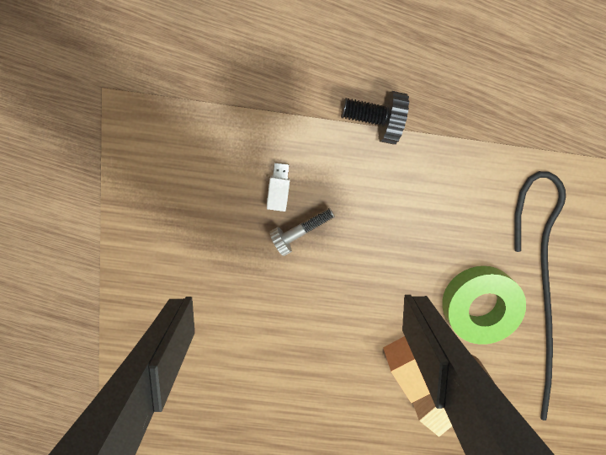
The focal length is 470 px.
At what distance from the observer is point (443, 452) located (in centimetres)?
47.6

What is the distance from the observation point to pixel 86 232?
1.320ft

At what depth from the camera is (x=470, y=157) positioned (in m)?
0.386

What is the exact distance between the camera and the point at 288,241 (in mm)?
388

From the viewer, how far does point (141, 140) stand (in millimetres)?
378

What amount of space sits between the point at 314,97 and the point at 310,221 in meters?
0.098

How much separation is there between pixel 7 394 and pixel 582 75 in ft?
1.901

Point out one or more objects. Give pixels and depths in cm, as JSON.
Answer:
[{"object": "bolt", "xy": [381, 115], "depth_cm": 35.0}, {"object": "cube", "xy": [406, 369], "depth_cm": 40.2}, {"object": "plug", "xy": [279, 187], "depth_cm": 38.1}]

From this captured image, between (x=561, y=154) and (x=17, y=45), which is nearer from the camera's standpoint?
(x=17, y=45)

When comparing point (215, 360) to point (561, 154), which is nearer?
point (561, 154)

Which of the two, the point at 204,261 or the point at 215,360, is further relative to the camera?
the point at 215,360

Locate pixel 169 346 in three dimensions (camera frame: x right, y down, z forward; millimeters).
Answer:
(-35, 31, 124)

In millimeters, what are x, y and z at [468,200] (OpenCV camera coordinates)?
(139, -23, 397)

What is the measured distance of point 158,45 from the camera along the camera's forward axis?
35.8 centimetres

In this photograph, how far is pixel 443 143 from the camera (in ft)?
1.253

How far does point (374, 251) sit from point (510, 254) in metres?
0.119

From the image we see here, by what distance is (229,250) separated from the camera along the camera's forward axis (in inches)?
16.03

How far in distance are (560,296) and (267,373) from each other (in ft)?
0.912
